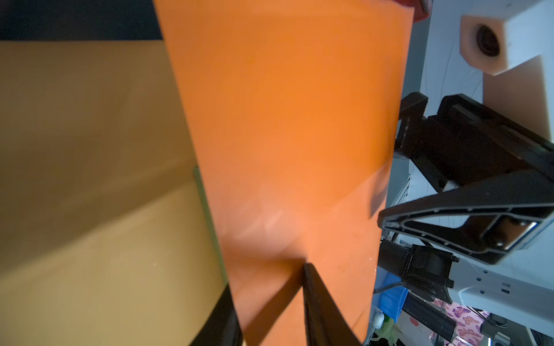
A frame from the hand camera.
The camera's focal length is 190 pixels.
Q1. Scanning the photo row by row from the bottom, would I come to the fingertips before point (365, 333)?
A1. no

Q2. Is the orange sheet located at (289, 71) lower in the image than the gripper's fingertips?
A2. no

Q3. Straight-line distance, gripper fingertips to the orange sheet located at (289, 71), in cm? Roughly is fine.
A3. roughly 9 centimeters

